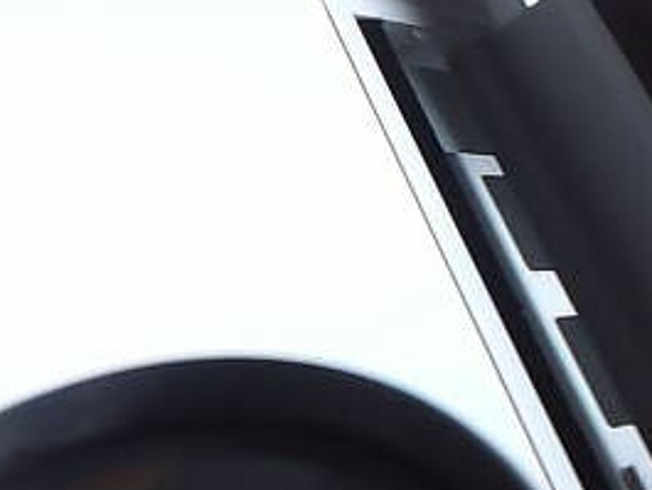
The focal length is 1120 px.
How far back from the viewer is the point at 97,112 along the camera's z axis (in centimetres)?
35.3

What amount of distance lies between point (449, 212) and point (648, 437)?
11.5 cm

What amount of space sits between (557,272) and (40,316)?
232 mm

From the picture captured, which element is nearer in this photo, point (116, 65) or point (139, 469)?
point (139, 469)

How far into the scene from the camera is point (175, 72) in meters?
0.39

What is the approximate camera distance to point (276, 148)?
1.300 ft

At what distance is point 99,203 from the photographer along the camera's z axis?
333 millimetres

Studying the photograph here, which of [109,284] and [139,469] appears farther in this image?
[109,284]

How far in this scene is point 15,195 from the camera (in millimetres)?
316

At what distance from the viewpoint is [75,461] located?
7.5 cm

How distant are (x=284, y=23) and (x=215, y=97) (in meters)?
0.07

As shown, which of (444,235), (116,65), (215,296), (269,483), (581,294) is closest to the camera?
(269,483)

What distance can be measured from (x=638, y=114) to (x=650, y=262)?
6.3 cm

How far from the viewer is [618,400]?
43.3 cm

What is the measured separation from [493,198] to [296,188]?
105mm

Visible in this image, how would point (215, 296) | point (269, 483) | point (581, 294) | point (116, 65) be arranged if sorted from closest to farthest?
point (269, 483) → point (215, 296) → point (116, 65) → point (581, 294)

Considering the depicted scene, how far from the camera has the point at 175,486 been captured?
7.4 cm

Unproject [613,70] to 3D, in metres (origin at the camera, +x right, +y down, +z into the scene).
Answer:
(0.125, -0.076, 0.480)

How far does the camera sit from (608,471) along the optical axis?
40.6 cm

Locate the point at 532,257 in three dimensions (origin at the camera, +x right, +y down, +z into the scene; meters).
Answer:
(0.084, 0.005, 0.453)

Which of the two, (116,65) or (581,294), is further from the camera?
(581,294)

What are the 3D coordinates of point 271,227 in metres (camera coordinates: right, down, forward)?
(-0.018, -0.006, 0.372)

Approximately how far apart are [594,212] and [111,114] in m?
0.23
